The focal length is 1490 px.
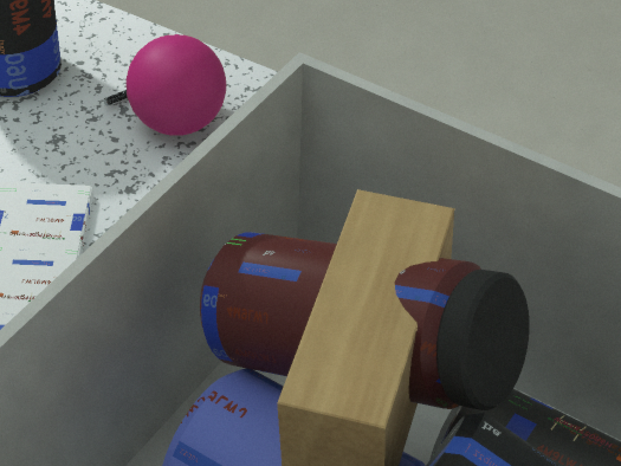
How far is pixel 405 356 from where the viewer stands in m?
0.63

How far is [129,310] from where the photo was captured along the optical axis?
0.73 meters

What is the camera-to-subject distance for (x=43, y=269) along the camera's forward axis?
0.90 m

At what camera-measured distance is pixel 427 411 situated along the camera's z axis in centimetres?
83.5

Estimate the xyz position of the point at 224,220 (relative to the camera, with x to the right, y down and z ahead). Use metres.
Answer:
(-0.046, -0.007, 0.782)

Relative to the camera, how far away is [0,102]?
102.0 cm

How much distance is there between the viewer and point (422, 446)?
0.82 meters

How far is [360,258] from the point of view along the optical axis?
0.67 m

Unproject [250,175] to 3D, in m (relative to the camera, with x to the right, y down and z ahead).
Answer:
(-0.032, -0.030, 0.787)

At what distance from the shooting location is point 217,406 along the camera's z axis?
27.37 inches

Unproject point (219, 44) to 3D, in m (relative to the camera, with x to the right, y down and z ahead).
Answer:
(-0.132, -0.274, 2.157)

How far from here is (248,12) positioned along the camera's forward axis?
7.261 ft
